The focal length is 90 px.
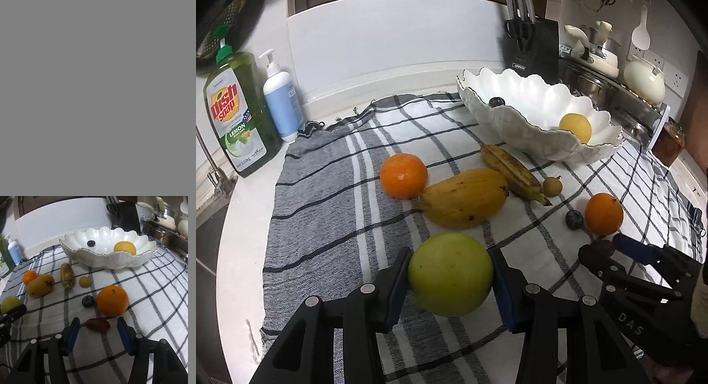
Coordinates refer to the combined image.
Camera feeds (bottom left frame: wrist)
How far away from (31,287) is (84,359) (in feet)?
0.531

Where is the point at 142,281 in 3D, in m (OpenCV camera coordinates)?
(0.109, -0.019, 0.179)

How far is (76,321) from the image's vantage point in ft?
0.332

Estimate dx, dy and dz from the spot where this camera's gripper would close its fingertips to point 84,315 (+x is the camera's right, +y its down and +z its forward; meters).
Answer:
(-0.022, -0.003, 0.011)

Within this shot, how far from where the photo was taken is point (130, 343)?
6.3cm

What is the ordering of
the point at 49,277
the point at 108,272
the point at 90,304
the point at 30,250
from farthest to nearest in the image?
1. the point at 30,250
2. the point at 108,272
3. the point at 49,277
4. the point at 90,304

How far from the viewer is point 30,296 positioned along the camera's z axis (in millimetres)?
155

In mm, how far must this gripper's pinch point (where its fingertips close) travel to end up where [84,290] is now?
68

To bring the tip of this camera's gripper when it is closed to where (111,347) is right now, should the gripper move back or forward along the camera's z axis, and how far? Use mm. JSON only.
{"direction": "back", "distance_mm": 25}

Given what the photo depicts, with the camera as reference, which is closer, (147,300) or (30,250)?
(147,300)

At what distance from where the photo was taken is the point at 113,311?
115 millimetres

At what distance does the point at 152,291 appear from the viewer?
0.159 m

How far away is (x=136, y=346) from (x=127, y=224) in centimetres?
48.1

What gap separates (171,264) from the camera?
23.1 cm

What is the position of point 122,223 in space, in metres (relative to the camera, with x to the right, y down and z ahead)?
(0.128, -0.322, 0.323)

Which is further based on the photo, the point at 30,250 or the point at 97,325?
the point at 30,250

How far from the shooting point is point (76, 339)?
112 mm

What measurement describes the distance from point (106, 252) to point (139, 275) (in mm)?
133

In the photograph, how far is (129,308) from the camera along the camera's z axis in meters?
0.140

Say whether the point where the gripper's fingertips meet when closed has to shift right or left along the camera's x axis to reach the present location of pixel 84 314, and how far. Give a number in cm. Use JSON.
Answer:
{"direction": "left", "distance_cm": 2.3}

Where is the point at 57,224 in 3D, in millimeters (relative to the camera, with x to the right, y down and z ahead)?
(-189, -340, 338)

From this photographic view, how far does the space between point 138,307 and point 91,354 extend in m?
0.107

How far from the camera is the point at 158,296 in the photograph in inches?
5.88

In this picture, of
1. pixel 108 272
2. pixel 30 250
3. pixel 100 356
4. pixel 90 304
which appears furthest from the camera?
pixel 30 250

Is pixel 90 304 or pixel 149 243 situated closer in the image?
pixel 90 304

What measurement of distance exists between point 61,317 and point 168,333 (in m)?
0.186

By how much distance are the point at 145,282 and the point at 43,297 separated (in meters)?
0.227
